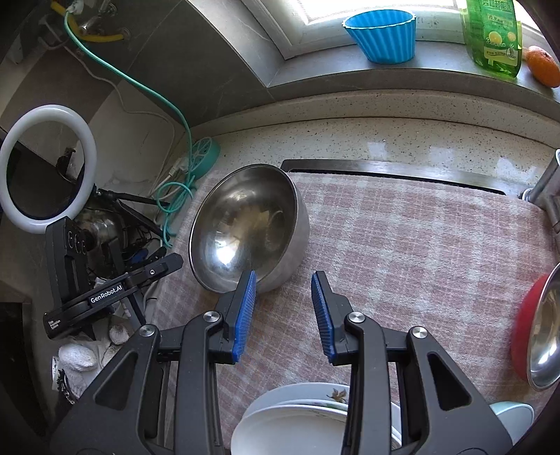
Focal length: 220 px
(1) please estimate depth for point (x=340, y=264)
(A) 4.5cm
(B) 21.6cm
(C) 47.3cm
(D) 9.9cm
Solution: (B) 21.6cm
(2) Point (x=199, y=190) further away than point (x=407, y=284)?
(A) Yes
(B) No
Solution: (A) Yes
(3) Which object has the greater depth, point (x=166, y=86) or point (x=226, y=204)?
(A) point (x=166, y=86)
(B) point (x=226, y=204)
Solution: (A) point (x=166, y=86)
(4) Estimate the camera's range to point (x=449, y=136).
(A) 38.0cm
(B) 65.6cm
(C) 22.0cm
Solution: (C) 22.0cm
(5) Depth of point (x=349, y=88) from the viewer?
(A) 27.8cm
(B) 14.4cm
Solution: (A) 27.8cm
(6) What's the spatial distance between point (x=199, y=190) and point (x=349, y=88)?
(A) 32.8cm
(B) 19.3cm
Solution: (A) 32.8cm
